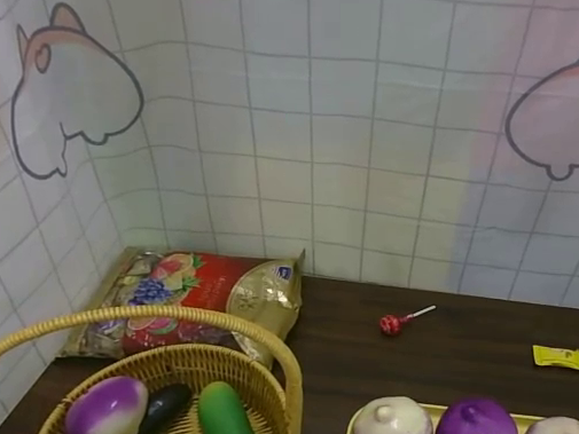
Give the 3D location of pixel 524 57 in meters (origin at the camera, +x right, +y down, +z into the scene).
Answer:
(0.226, -0.171, 0.535)

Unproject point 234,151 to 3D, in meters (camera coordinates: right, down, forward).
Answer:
(-0.064, -0.088, 0.720)

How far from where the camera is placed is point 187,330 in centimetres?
68.5

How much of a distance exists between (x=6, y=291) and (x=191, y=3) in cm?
36.7

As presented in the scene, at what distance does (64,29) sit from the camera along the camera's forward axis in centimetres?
64.0

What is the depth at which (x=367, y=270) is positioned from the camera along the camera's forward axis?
2.603 ft

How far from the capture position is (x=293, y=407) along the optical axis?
19.32 inches

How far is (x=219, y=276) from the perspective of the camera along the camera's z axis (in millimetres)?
768

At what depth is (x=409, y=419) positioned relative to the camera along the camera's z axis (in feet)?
1.767

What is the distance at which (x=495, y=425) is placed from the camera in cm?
51.9

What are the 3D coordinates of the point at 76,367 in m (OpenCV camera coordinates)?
(-0.250, 0.200, 0.714)

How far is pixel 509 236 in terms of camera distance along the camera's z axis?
2.231ft

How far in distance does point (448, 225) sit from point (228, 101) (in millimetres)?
309

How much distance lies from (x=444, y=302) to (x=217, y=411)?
0.346m

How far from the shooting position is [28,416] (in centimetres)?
66.1
